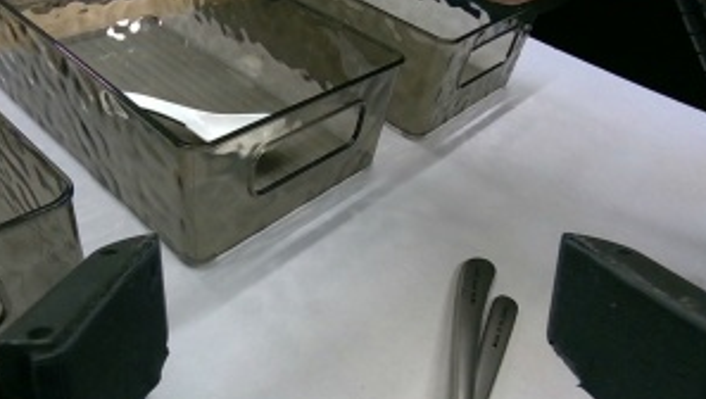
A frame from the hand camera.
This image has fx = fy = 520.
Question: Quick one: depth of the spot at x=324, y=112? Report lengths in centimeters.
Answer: 26.3 centimeters

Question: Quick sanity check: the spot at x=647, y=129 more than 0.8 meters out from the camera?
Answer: nope

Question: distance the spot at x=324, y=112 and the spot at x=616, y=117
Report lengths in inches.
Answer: 12.6 inches

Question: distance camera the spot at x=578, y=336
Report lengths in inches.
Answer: 3.6 inches

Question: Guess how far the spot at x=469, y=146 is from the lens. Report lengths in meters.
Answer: 0.389 meters

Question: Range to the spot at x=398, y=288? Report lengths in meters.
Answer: 0.272 meters

